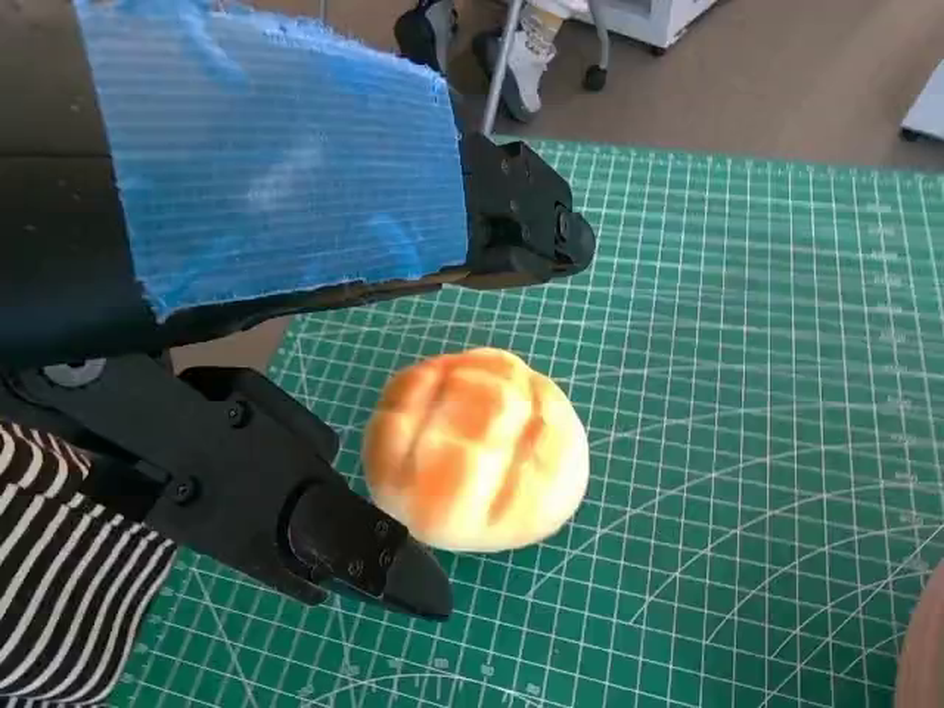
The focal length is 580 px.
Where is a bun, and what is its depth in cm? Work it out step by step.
Pixel: (475, 449)
Endpoints: (458, 352), (492, 551)
Apparent size = sqrt((492 - 458)**2 + (551 - 352)**2) = 202 px
Actual size ~ 6.7 cm
Depth = focal length * actual size / apparent size = 580 * 6.7 / 202 = 19.2 cm
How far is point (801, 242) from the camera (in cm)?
26.1
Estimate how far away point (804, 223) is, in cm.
26.6
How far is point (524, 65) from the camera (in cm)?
120.3
